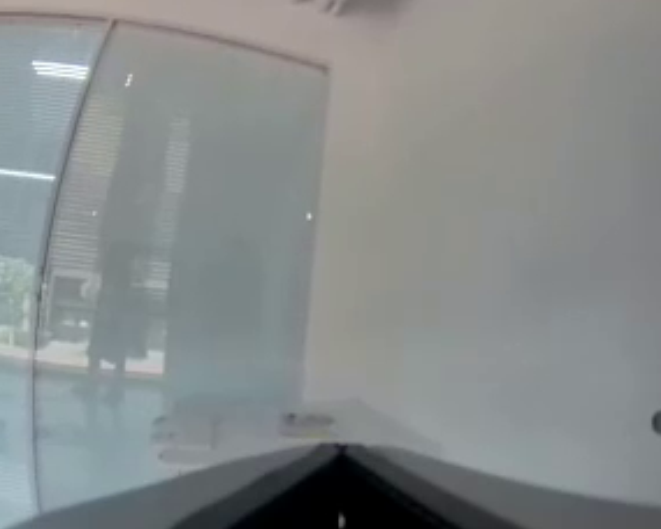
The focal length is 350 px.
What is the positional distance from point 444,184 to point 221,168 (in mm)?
846

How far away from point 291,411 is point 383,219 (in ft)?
2.900

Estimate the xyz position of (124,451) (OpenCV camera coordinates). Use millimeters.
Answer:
(-759, 678, 1069)

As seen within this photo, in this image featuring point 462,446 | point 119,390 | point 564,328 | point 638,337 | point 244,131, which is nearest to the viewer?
point 638,337

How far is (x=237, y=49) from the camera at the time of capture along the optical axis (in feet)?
4.612

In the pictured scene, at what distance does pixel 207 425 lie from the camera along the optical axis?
0.941 metres

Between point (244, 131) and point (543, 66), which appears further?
point (244, 131)

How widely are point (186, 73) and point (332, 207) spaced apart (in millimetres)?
846

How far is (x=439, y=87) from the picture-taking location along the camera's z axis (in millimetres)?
1268

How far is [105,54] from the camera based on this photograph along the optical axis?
1.184 meters

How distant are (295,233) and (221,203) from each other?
1.046 ft

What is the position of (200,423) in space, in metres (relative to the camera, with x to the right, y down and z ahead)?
(-0.394, 0.478, 0.957)

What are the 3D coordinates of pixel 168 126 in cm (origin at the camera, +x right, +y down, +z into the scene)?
(-63.6, -55.0, 126.4)

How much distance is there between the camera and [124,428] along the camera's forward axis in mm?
1081

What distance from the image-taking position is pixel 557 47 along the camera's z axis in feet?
2.578

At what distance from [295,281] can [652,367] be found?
1172 millimetres

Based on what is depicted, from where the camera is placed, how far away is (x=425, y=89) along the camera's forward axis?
135.1 centimetres

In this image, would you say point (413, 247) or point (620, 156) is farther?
point (413, 247)

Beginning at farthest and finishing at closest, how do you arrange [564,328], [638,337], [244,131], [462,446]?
[244,131], [462,446], [564,328], [638,337]

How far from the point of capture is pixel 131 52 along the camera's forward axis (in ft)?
4.022

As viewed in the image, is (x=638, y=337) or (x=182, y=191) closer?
(x=638, y=337)

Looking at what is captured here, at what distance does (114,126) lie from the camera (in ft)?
3.881

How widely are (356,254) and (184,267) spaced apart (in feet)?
2.330
